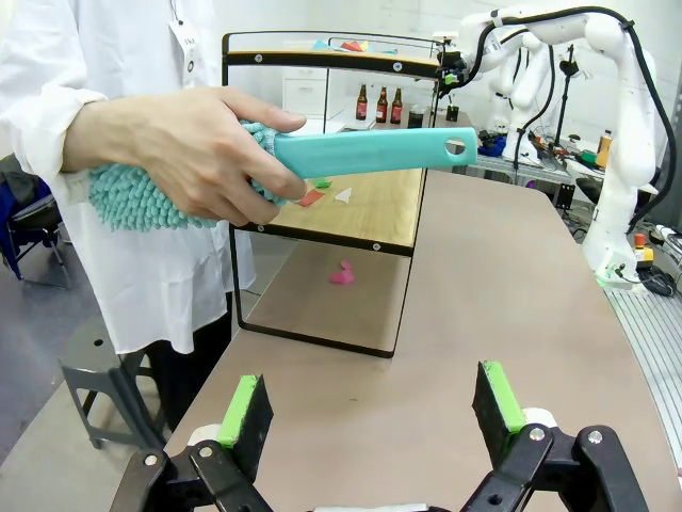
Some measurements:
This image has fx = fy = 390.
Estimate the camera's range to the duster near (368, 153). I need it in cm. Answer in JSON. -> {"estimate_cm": 25.3}
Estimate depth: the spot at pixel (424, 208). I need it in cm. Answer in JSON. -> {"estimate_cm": 87.7}
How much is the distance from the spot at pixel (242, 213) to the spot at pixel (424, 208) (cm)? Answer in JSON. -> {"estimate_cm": 67.3}
